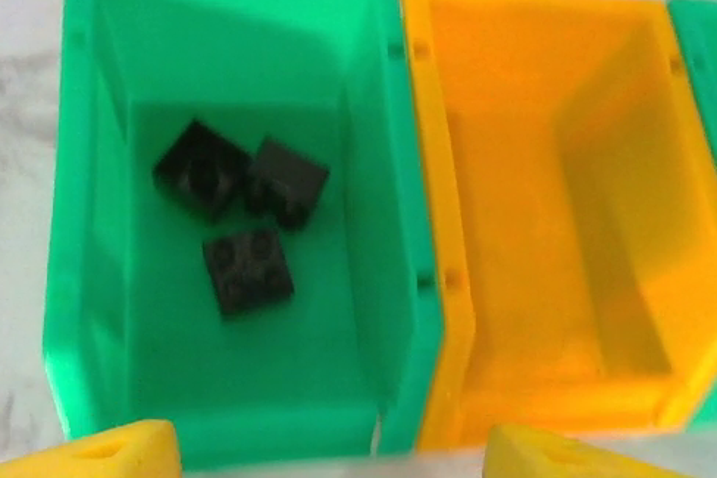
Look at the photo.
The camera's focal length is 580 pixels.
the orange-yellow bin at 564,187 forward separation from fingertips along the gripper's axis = 21.6 centimetres
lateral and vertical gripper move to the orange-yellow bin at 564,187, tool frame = right by 11.9 centimetres, down by 3.6 centimetres
